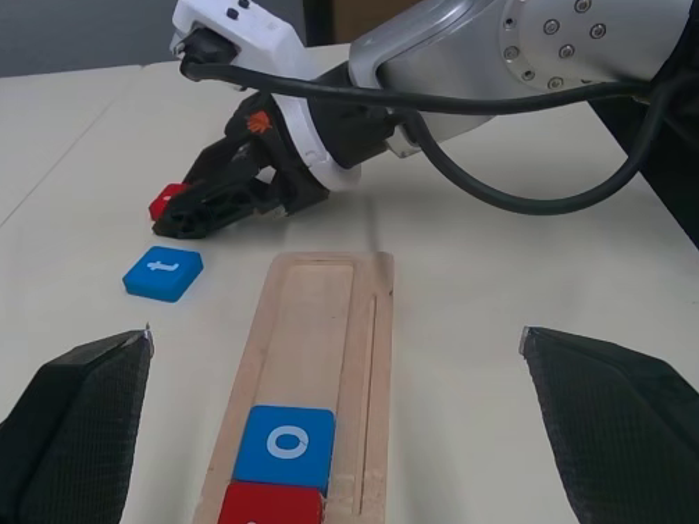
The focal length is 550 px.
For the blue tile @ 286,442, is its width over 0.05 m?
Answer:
No
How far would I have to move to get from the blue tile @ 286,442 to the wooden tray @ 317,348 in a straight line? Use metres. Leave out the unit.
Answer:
0.058
